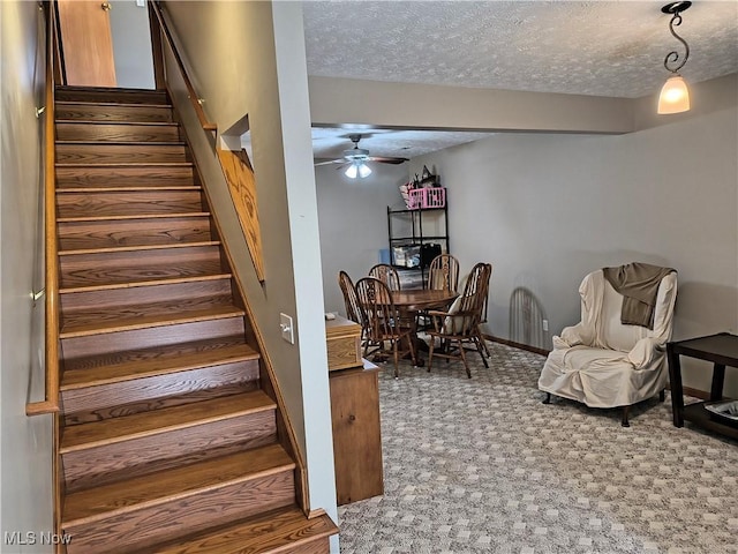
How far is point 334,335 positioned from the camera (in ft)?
8.56

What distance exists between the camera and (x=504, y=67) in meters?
3.06

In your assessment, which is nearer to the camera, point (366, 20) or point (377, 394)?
point (366, 20)

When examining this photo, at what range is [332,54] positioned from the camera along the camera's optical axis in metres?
2.69

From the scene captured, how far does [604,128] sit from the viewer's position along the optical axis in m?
4.07

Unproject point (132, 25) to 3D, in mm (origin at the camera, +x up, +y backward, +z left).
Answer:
(2766, -5738, 2613)

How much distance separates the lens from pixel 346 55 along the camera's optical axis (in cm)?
272

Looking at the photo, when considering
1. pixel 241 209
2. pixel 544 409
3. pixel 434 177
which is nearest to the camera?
pixel 241 209

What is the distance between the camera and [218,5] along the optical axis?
259cm

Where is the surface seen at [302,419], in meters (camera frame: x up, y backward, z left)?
(-0.56, -2.05, 0.26)

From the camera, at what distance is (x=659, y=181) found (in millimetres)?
4059

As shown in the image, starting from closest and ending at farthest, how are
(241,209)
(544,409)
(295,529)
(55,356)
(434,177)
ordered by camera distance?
1. (55,356)
2. (295,529)
3. (241,209)
4. (544,409)
5. (434,177)

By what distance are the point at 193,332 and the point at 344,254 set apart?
15.4ft

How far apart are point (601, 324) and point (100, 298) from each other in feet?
11.6

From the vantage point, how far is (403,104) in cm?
332

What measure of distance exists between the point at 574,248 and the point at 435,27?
3.15m

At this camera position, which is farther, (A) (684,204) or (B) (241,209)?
(A) (684,204)

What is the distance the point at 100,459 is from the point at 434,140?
4.69m

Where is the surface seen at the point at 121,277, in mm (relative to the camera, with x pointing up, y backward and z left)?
(-3, -2887, 1372)

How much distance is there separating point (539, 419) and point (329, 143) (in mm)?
3509

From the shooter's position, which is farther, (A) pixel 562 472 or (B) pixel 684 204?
(B) pixel 684 204

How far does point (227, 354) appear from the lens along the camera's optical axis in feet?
8.29

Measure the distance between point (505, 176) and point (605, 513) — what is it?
3.88 meters
